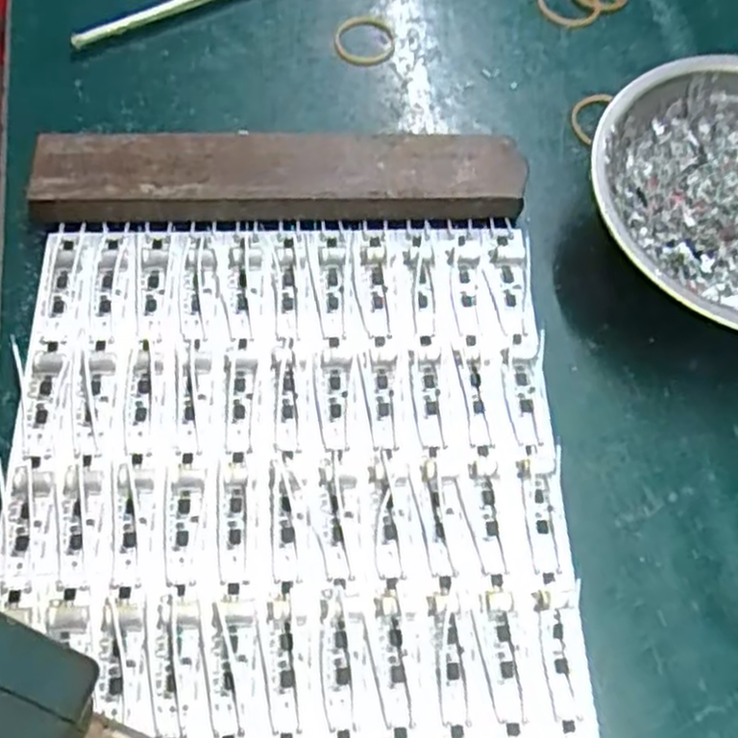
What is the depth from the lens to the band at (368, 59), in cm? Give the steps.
Edges: (333, 40), (394, 40)
Real span across the line of sight: about 2.9 cm
Apparent span = 394 - 333 = 61 px
Focal length: about 750 px
Distance = focal length * real span / apparent span = 750 * 2.9 / 61 = 35.7 cm
